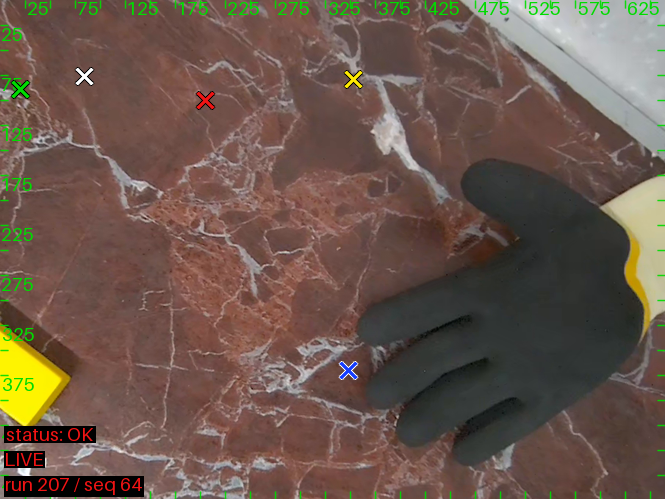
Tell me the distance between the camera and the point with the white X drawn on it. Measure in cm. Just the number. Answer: 29.1
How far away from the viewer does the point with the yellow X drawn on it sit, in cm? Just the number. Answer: 32.9
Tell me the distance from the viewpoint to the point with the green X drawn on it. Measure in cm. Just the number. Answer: 28.1
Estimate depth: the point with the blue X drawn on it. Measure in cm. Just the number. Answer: 29.7
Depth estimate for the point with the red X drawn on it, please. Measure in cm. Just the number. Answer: 30.5
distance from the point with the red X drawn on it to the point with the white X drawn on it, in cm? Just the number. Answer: 7.1
